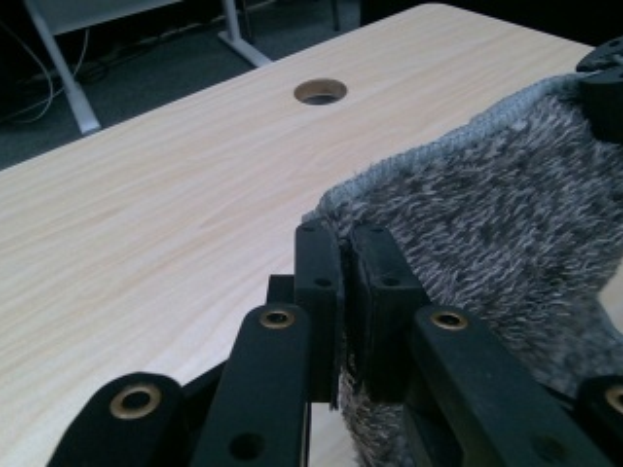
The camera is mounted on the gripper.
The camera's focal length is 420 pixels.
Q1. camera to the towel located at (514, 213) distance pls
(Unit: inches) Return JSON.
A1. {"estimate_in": 4}

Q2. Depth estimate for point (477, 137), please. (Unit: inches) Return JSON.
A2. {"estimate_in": 4}

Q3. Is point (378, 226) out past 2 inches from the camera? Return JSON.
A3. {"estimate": true}

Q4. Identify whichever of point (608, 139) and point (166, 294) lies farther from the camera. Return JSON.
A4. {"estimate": "point (166, 294)"}

